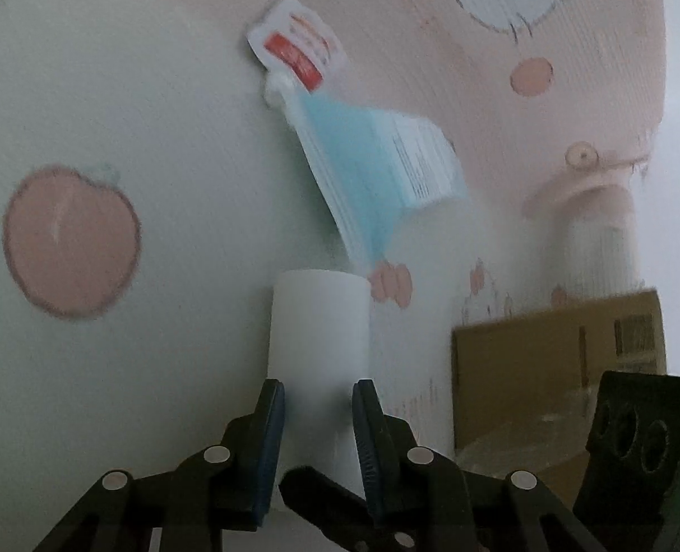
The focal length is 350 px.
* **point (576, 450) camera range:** 21.0 cm
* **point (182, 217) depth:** 13.1 cm
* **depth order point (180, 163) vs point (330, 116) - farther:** point (330, 116)
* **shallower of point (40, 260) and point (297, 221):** point (40, 260)
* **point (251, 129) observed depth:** 16.6 cm
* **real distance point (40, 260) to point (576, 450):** 35.7 cm
